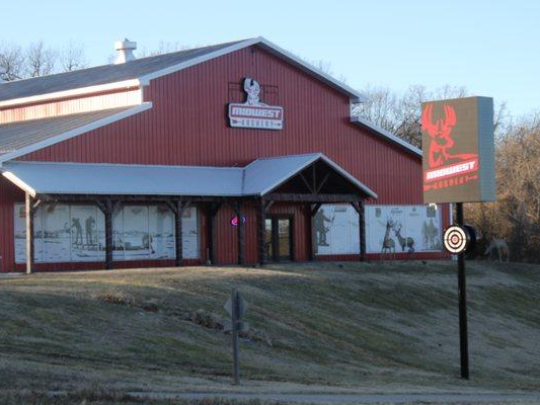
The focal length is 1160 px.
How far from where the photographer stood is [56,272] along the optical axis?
3650cm

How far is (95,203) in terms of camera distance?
38.2m

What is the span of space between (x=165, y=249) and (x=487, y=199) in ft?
57.4

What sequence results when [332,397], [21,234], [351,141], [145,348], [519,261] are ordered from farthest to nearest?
[519,261] → [351,141] → [21,234] → [145,348] → [332,397]

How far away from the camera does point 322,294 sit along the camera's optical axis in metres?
35.2

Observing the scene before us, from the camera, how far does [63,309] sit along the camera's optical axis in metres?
25.6

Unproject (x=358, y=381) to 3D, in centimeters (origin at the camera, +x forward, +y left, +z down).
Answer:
(2271, -173, 351)

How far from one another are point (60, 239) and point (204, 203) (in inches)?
237

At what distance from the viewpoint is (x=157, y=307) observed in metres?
27.7

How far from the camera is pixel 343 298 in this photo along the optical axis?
35677mm

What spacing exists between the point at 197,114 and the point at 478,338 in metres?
14.2

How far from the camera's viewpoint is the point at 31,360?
63.7ft

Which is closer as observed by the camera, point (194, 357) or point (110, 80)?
point (194, 357)

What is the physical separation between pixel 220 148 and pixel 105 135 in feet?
17.6

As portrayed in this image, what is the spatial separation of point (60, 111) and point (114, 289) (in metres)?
17.9

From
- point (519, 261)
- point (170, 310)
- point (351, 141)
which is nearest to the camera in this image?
point (170, 310)

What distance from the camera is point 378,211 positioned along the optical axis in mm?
48322

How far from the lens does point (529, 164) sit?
7517cm

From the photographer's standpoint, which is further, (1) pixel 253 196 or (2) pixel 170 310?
(1) pixel 253 196

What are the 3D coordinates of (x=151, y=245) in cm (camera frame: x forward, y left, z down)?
(4124, 423, 154)

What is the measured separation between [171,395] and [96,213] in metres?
24.5

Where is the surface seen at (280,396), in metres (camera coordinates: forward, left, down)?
(17.44, -0.15, 2.93)

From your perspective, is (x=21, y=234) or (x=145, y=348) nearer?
(x=145, y=348)
